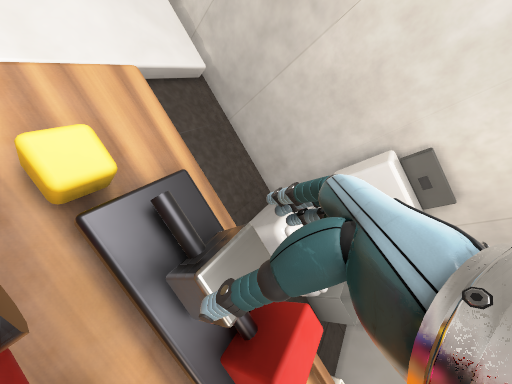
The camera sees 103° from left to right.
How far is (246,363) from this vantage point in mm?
188

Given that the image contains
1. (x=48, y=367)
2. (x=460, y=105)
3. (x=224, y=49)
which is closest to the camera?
(x=48, y=367)

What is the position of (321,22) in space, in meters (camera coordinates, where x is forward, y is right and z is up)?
(1.014, 0.326, 0.843)

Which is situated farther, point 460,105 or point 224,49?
point 224,49

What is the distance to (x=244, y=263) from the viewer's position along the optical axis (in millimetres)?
185

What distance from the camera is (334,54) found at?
1041mm

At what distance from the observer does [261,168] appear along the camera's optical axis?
5.287 ft

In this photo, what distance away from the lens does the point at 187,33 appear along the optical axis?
4.760 feet

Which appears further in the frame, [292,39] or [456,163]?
[292,39]

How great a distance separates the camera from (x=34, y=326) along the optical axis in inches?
6.05

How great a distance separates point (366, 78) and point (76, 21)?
4.481ft

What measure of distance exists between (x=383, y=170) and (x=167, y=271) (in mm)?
1026

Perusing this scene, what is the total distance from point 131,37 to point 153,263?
1.363 meters

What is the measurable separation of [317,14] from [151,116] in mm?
1161

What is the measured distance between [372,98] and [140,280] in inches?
48.42

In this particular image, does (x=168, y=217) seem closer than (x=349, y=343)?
Yes

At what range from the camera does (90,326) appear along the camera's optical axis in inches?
6.84

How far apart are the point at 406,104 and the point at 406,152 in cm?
23.6

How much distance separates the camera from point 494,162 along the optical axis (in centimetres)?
89.7

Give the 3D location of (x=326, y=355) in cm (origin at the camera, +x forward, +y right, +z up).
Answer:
(153.5, 53.1, -123.1)

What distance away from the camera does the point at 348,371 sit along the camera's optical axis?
59.37 inches

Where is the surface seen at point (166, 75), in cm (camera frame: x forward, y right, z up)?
(125.4, -55.0, 71.6)

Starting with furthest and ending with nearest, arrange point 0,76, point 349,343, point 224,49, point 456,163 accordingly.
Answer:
point 349,343 > point 224,49 > point 456,163 > point 0,76
